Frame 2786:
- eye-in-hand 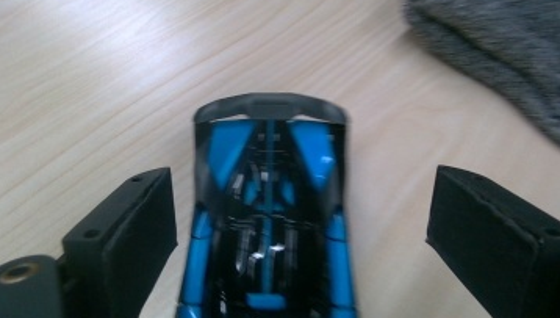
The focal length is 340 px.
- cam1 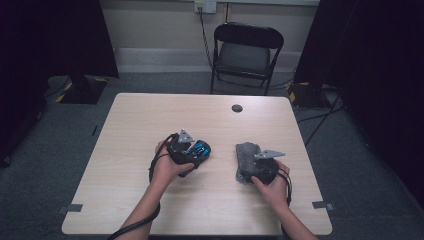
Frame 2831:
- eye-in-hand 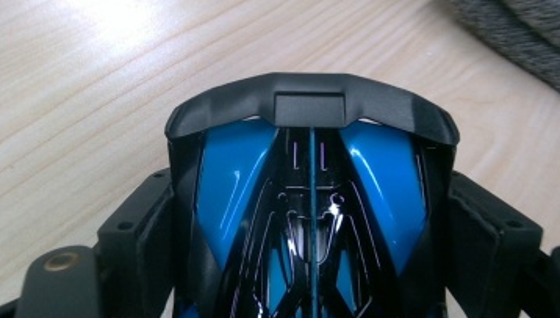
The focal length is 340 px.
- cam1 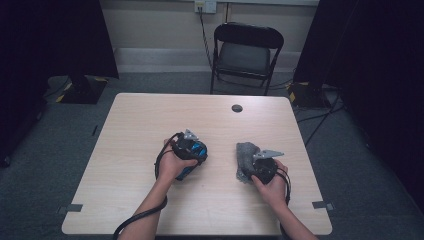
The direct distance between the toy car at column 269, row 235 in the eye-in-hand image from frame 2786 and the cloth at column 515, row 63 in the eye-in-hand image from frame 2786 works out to 17.1 cm.
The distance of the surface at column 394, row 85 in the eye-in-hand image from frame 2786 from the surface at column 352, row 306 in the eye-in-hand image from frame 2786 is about 13.5 cm.
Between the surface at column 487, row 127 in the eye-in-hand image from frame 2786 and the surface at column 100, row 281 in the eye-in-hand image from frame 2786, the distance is 19.9 cm.
